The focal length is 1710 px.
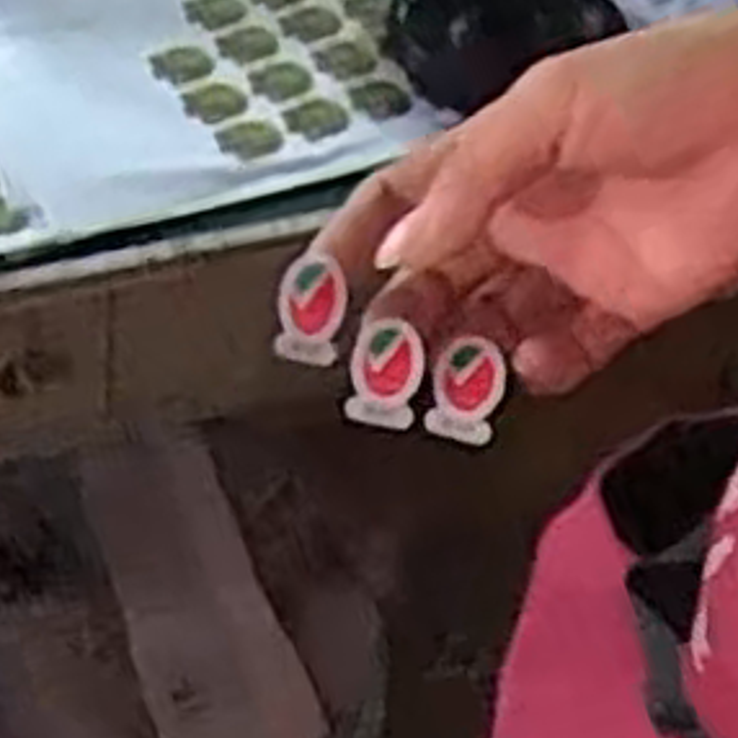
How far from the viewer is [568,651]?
1.645ft

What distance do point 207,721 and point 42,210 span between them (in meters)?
0.607

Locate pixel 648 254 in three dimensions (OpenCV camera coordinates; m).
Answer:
(0.078, -0.032, 0.486)

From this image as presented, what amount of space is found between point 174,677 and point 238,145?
0.566 metres

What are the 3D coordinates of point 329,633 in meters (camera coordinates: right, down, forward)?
(-0.032, 0.209, 1.374)

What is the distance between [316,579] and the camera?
4.487 feet

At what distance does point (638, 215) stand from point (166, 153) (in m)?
0.473

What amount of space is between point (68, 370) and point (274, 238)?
0.144 metres

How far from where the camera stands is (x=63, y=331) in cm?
91.2

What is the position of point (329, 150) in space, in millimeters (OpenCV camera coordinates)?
(-22, -120, 935)

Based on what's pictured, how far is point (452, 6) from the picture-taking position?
3.286 ft

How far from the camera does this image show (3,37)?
0.982 m

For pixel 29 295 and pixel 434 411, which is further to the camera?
pixel 29 295

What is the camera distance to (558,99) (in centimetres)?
46.4

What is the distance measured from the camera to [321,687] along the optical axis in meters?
1.377

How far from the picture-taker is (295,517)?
1.360 metres

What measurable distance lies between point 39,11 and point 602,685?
0.671m

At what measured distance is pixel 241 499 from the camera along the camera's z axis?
4.430ft

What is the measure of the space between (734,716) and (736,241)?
6.07 inches
